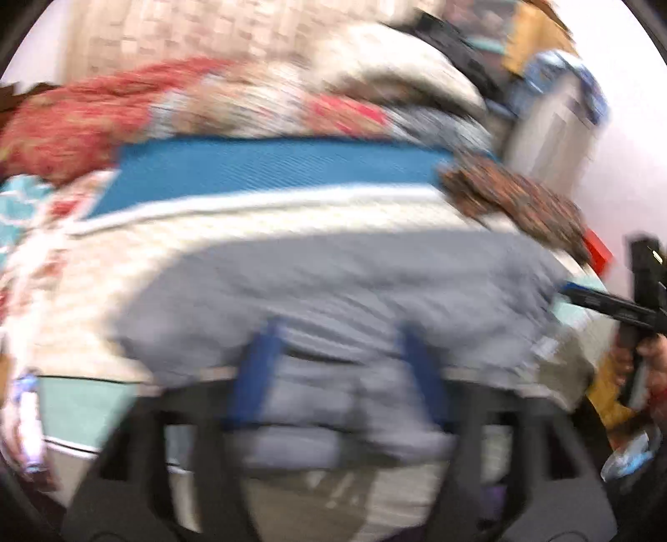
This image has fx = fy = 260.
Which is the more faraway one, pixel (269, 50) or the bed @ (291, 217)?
pixel (269, 50)

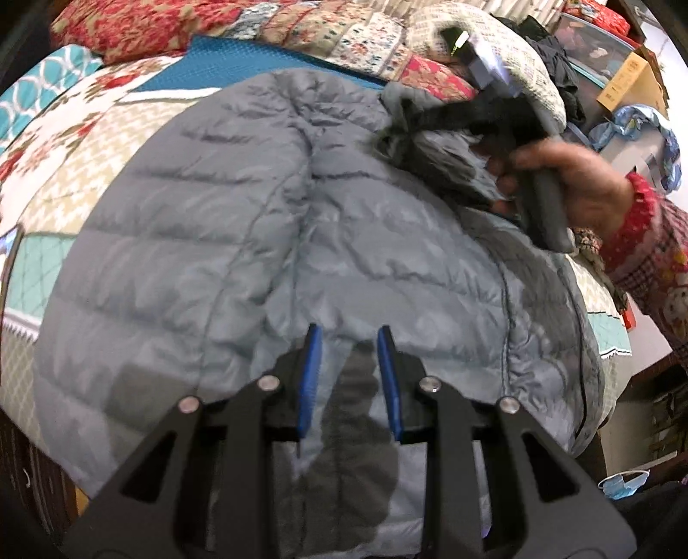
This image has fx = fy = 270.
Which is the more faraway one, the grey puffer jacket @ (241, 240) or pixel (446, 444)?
grey puffer jacket @ (241, 240)

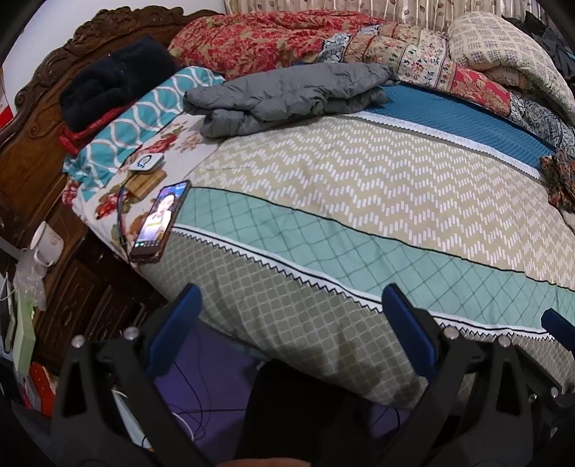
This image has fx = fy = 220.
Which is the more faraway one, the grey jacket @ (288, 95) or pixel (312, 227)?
grey jacket @ (288, 95)

